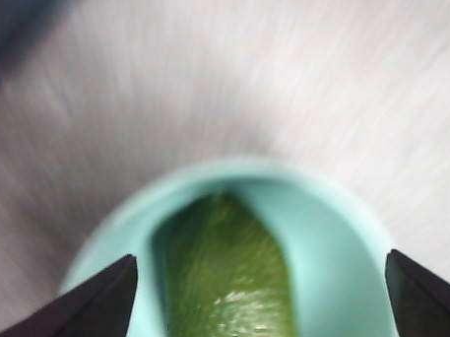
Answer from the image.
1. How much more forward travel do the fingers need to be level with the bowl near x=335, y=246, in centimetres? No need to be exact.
5 centimetres
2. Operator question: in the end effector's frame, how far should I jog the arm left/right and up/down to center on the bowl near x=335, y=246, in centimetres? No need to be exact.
right 3 centimetres, down 3 centimetres
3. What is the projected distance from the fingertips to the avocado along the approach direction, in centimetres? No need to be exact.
2 centimetres
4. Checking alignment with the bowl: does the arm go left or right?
right
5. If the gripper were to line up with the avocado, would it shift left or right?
left
